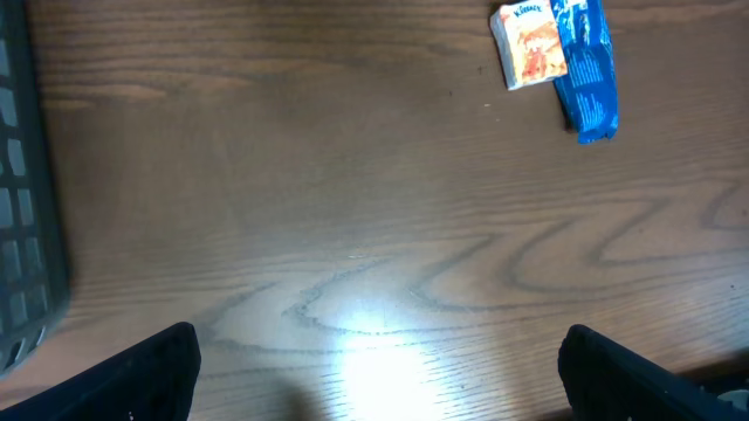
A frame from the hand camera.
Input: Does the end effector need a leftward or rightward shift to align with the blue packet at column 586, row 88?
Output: right
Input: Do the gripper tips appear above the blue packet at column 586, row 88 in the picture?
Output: no
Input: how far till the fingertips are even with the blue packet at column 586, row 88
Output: about 11.7 in
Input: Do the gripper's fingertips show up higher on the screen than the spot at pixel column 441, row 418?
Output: yes
